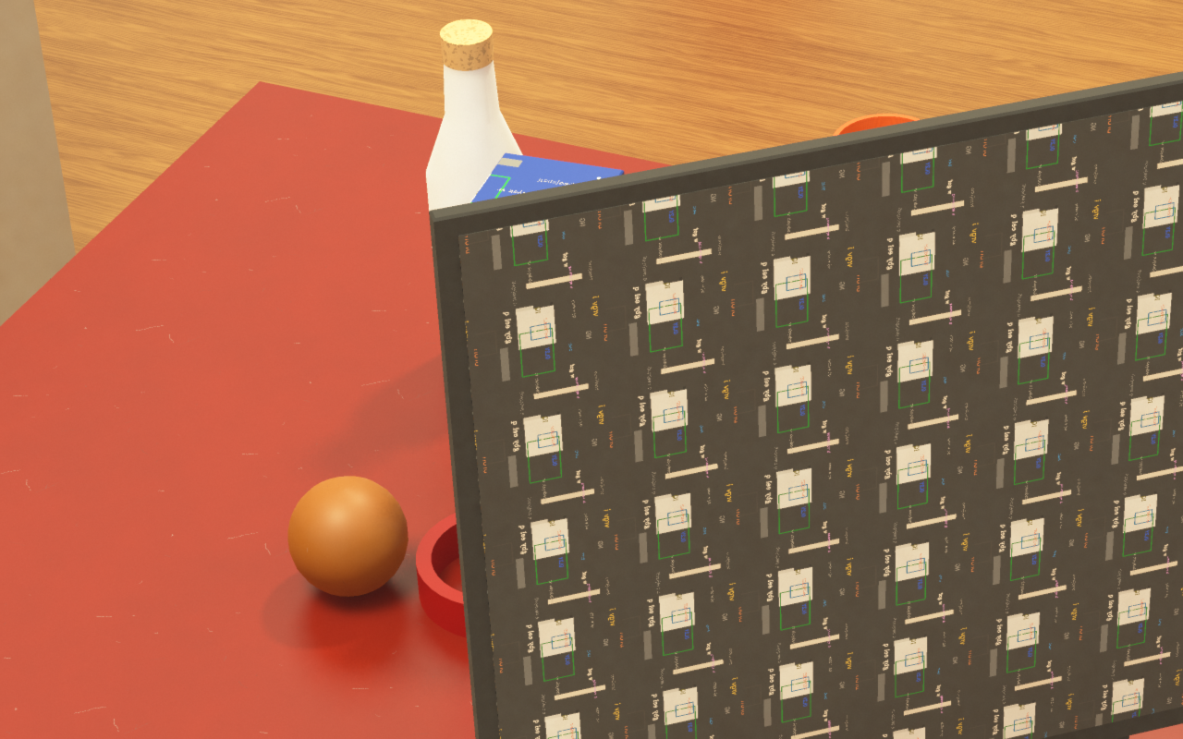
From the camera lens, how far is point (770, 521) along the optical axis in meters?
1.329

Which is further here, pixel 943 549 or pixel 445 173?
pixel 445 173

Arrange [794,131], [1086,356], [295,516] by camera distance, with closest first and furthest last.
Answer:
1. [1086,356]
2. [295,516]
3. [794,131]

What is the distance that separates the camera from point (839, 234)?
1256 millimetres

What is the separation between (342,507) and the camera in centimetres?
173.7

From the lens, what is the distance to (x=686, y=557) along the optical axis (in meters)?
1.327

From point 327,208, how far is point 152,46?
2.069 meters

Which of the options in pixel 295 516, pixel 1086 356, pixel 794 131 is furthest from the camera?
pixel 794 131

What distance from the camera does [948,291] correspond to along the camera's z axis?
1.287m

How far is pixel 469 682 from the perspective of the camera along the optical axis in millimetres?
1711

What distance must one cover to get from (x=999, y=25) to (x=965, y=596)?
275.6 cm

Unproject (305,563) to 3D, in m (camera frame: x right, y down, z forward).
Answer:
(-0.157, 0.106, 1.745)

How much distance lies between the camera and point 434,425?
1905mm

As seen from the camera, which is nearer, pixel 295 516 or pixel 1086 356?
pixel 1086 356

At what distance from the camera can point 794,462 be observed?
1.315 metres

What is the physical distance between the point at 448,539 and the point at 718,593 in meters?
0.463

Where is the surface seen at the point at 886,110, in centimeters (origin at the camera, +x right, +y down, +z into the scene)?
(36.2, -31.7, 390.2)

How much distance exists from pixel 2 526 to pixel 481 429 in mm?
656

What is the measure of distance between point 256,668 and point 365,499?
10.9cm

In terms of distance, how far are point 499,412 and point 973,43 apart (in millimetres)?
2847

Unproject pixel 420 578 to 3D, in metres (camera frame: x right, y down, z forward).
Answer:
(-0.094, 0.115, 1.752)

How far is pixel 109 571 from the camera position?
180.4cm

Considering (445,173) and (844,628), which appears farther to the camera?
(445,173)
